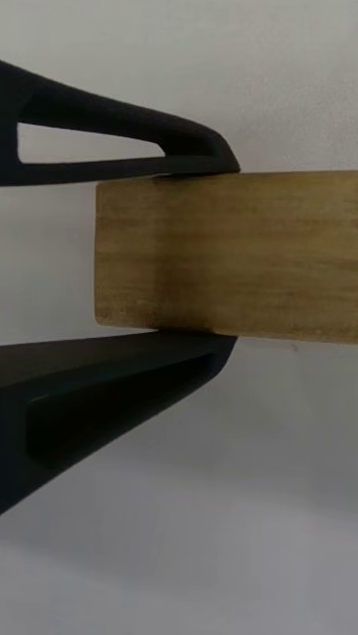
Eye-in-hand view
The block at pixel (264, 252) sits 10.8 cm from the camera.
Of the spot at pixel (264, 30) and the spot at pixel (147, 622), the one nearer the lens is the spot at pixel (264, 30).
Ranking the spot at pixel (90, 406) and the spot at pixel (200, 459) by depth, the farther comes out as the spot at pixel (200, 459).
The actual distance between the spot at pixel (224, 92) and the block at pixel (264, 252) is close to 4.8 cm.
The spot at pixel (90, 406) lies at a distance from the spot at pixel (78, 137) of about 7.8 cm.
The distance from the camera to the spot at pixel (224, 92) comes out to 13.5 cm.
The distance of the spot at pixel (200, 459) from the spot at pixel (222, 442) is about 0.7 cm.
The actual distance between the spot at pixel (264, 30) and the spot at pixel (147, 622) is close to 13.6 cm.
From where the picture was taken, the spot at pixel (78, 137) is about 14.8 cm away.
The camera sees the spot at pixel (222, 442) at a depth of 14.4 cm.
